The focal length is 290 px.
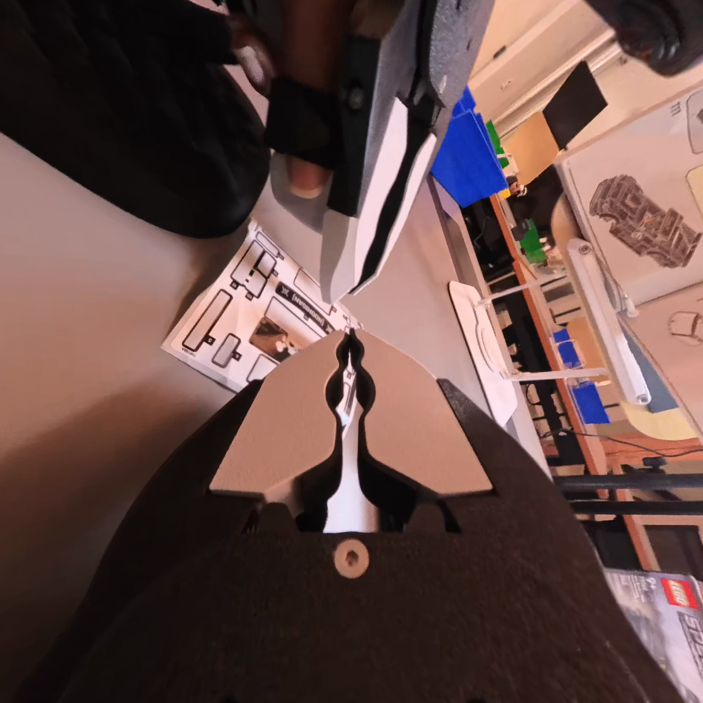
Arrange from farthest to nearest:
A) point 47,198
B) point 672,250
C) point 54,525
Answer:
point 672,250 → point 47,198 → point 54,525

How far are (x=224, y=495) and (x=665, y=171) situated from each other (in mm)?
468

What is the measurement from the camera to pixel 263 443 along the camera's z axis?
74 millimetres

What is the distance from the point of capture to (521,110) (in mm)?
4254

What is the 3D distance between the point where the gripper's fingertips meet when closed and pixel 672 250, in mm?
386

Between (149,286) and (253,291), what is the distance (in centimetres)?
4.8

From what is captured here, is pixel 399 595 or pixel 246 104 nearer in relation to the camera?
pixel 399 595

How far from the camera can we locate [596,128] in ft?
11.556

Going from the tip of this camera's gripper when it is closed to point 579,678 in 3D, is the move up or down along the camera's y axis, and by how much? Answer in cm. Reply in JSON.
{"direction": "down", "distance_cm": 5.0}

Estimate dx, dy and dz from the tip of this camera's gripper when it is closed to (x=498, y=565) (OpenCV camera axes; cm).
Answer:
(2.4, 4.3, -9.6)

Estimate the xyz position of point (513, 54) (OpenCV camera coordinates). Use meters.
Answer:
(2.097, -3.841, 3.817)

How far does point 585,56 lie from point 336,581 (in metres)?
6.101

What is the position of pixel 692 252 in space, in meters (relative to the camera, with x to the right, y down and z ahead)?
(0.351, -0.102, 0.304)

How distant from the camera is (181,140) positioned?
0.136 m

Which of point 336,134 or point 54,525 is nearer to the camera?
point 54,525

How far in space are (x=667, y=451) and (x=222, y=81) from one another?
292.0cm

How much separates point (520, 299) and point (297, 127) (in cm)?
177.1

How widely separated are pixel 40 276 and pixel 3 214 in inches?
0.87

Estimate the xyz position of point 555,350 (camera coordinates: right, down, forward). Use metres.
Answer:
(1.045, -0.007, 1.508)

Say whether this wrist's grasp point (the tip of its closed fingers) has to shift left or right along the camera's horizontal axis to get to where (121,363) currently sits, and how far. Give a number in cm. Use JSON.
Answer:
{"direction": "left", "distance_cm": 8.5}

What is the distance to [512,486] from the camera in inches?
2.54

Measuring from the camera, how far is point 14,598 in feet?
0.249

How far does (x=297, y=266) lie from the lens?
0.656 feet

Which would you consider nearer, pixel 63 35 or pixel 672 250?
pixel 63 35

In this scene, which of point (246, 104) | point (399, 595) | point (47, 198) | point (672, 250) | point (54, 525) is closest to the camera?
point (399, 595)

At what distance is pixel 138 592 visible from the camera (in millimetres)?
49

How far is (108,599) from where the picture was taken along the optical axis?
48 millimetres
